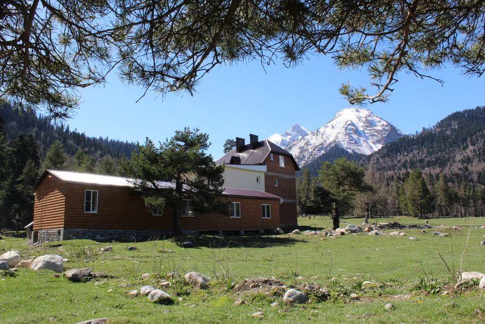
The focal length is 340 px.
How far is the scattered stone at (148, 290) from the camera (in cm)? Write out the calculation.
Edges: (141, 295), (153, 285)
Physical size ≈ 30.2 cm
Size in pixels = √((153 - 141)² + (295 - 285)²) = 16 px
Distance from the camera = focal length · physical size / size in pixels = 340 · 30.2 / 16 = 641.8 cm
